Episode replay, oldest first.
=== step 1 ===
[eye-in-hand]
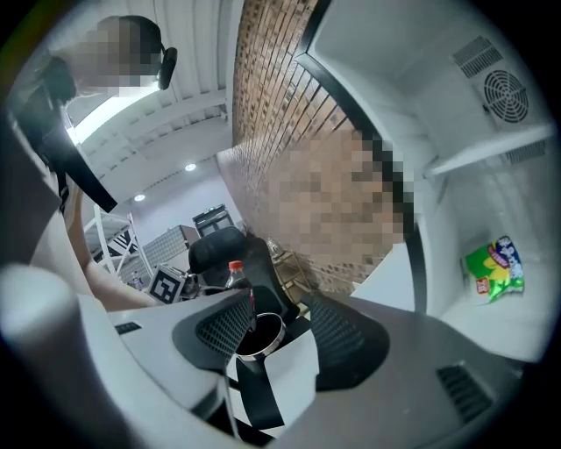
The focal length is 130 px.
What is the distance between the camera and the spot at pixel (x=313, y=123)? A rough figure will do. 51 cm
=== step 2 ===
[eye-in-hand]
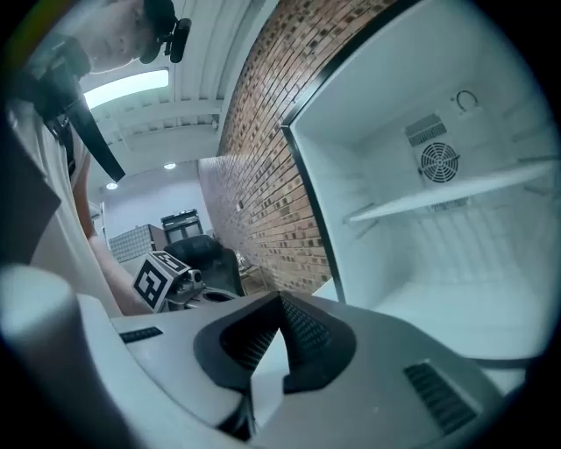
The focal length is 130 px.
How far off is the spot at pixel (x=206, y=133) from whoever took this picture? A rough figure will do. 167 cm
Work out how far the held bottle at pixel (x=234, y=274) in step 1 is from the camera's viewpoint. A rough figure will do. 27 cm
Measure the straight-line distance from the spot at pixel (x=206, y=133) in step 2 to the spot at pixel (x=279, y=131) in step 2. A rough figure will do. 167 cm
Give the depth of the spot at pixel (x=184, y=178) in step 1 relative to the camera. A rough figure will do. 388 cm
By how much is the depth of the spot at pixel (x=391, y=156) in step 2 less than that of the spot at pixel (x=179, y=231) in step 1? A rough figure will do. 187 cm
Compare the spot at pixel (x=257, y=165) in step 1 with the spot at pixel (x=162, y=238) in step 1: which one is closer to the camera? The spot at pixel (x=257, y=165) in step 1
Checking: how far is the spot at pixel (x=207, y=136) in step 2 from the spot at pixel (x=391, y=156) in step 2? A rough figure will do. 230 cm
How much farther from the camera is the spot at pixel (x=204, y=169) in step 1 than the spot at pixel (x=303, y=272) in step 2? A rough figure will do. 314 cm
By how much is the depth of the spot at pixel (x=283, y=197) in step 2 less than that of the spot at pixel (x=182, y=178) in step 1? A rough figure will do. 297 cm
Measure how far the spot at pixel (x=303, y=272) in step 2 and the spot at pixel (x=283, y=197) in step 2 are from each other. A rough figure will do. 57 cm
